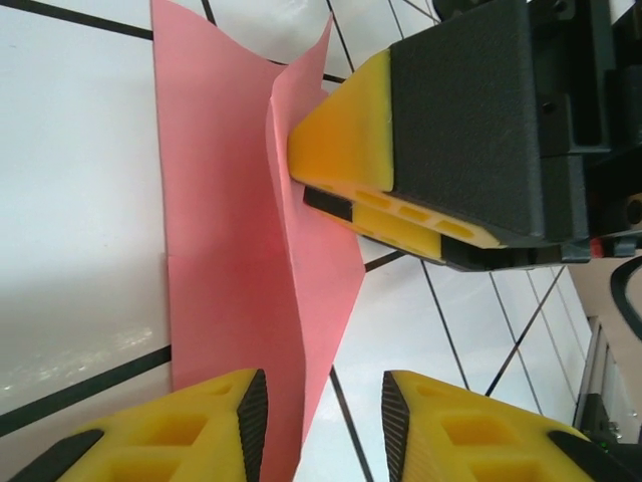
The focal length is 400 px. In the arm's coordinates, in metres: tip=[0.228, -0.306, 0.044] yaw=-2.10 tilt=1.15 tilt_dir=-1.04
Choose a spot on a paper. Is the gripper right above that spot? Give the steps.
Paper: at (266, 273)
Where the gripper would land: (232, 397)
Offset right in the picture ≈ 0.009 m
Offset up in the picture ≈ 0.041 m
Picture right, in the arm's axes = (cos(yaw), sin(yaw)) = (cos(-2.10), sin(-2.10)) = (-0.505, -0.863)
Picture up, in the arm's axes = (-sin(yaw), cos(yaw)) = (0.863, -0.505)
Move = offset right × picture right + offset up × picture up = 0.009 × (-0.505, -0.863) + 0.041 × (0.863, -0.505) = (0.031, -0.028) m
Goal = tip + move = (0.228, -0.306) + (0.031, -0.028) = (0.259, -0.334) m
Length of the move = √(0.031² + (-0.028)²) = 0.042 m
Lined up (within 0.02 m)? 0.042 ≥ 0.02, so no
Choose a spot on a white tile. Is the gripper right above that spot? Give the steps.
White tile: at (83, 301)
Where the gripper would land: (232, 397)
Offset right in the picture ≈ -0.045 m
Offset up in the picture ≈ 0.019 m
Picture right, in the arm's axes = (cos(yaw), sin(yaw)) = (cos(-2.10), sin(-2.10)) = (-0.505, -0.863)
Picture up, in the arm's axes = (-sin(yaw), cos(yaw)) = (0.863, -0.505)
Move = offset right × picture right + offset up × picture up = -0.045 × (-0.505, -0.863) + 0.019 × (0.863, -0.505) = (0.039, 0.029) m
Goal = tip + move = (0.228, -0.306) + (0.039, 0.029) = (0.267, -0.277) m
Length of the move = √(0.039² + 0.029²) = 0.049 m
Lined up (within 0.02 m)? 0.049 ≥ 0.02, so no
